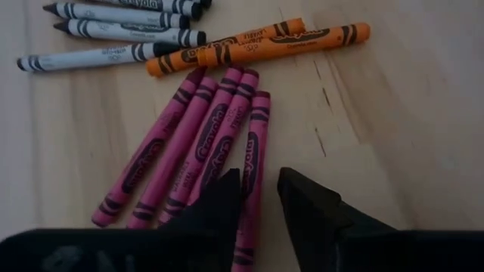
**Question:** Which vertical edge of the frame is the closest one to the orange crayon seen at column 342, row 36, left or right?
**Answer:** right

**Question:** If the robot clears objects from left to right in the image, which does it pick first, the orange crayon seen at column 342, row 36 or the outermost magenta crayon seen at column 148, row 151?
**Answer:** the outermost magenta crayon

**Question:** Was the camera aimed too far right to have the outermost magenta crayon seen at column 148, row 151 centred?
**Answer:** yes

